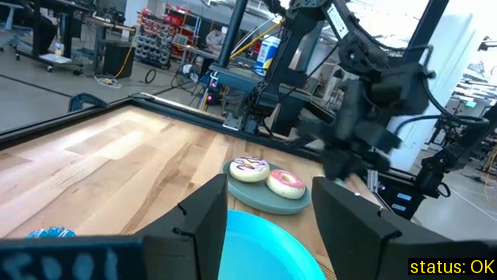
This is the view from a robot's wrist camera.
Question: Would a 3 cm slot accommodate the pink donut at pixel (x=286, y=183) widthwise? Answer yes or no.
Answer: no

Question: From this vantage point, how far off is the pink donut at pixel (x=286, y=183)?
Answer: The camera is 48.4 cm from the pink donut at pixel (x=286, y=183).

